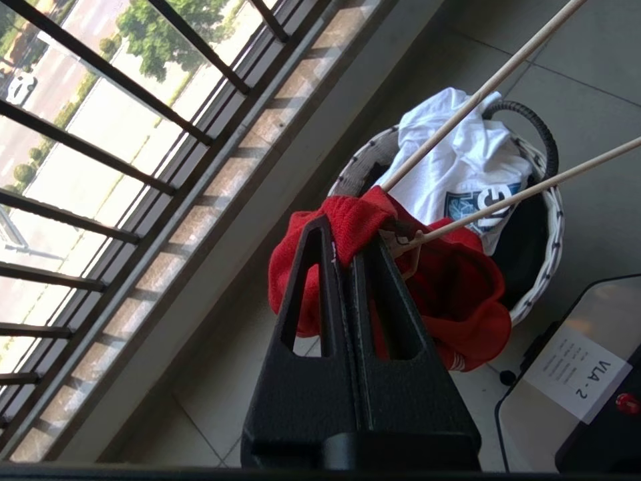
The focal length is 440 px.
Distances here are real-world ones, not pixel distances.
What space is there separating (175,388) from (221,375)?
6.15 inches

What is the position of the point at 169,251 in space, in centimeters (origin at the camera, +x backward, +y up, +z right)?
(-95.2, -2.5, -33.7)

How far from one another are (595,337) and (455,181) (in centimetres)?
30.3

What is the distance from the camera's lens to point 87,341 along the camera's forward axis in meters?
0.957

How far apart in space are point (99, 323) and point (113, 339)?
4.8 cm

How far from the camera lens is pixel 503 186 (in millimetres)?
643

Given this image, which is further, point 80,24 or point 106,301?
point 106,301

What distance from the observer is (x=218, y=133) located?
0.906m

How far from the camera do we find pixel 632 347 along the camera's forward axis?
0.625 metres

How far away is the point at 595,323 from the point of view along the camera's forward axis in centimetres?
64.6

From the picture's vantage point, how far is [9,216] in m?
0.726

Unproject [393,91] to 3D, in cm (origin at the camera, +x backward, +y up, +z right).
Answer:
(-115.3, 39.2, 19.1)

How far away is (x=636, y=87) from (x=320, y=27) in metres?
0.681

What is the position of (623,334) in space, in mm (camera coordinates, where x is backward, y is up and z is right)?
(-632, -134, 431)

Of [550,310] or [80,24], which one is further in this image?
[550,310]

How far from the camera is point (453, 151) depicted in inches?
26.70

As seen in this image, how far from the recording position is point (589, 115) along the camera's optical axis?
3.184 ft

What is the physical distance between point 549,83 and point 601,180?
10.19 inches

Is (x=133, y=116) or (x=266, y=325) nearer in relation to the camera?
(x=133, y=116)

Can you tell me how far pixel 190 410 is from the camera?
3.796ft

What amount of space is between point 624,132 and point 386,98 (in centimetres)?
53.2
